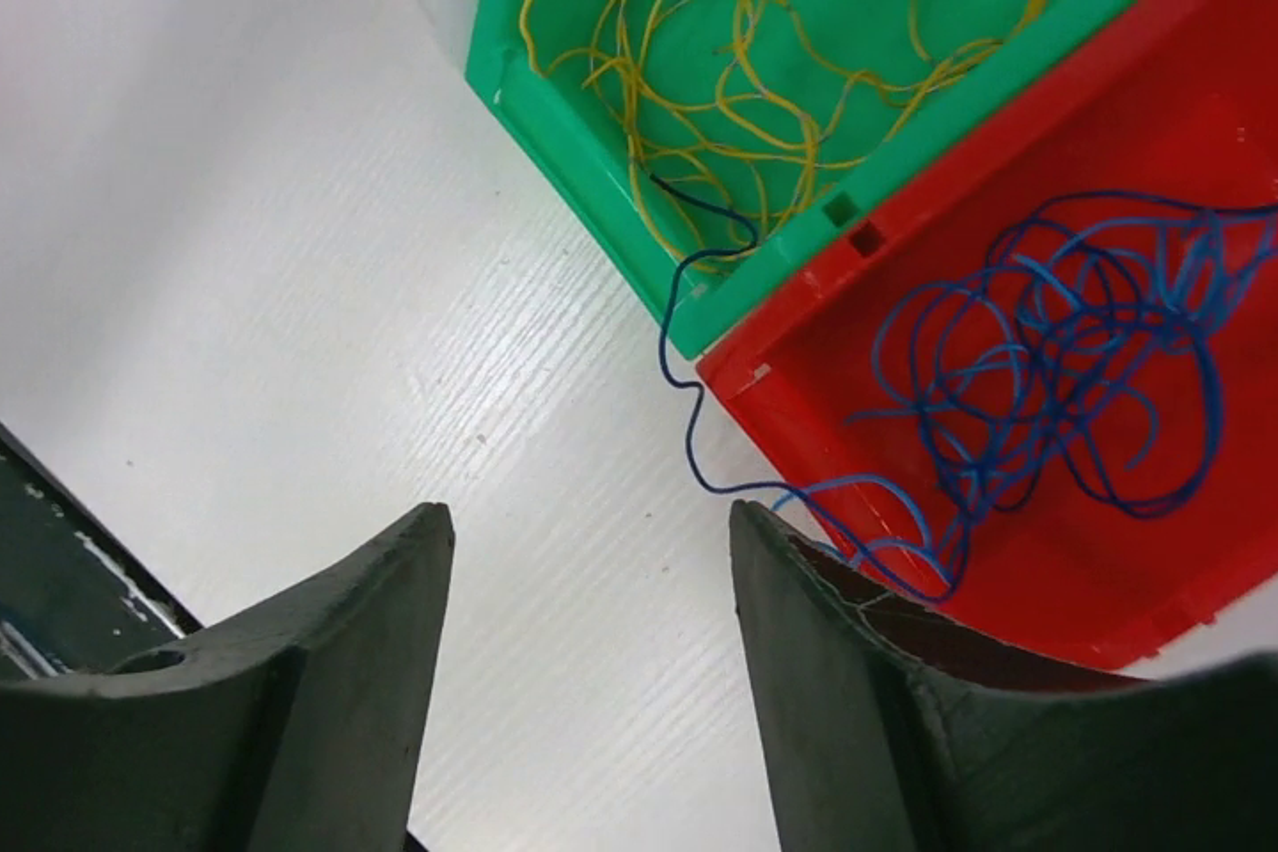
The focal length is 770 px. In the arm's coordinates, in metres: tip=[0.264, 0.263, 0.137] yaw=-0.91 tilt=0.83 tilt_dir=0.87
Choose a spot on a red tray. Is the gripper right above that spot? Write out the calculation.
Red tray: at (1186, 110)
Where the gripper would land: (670, 447)
Gap right in the picture: about 0.154 m
Gap up in the picture: about 0.105 m
Picture right, in the arm's axes = (cos(yaw), sin(yaw)) = (cos(-0.91), sin(-0.91)) = (0.614, -0.790)
Picture up, in the arm's axes = (-sin(yaw), cos(yaw)) = (0.790, 0.614)
Move = gap right * picture right + gap up * picture up = 0.154 * (0.614, -0.790) + 0.105 * (0.790, 0.614) = (0.178, -0.057) m
New position = tip + move = (0.264, 0.263) + (0.178, -0.057) = (0.442, 0.206) m
Distance to move = sqrt(0.178^2 + (-0.057)^2) = 0.187 m
Lined up (within 0.02 m)? 0.187 >= 0.02, so no
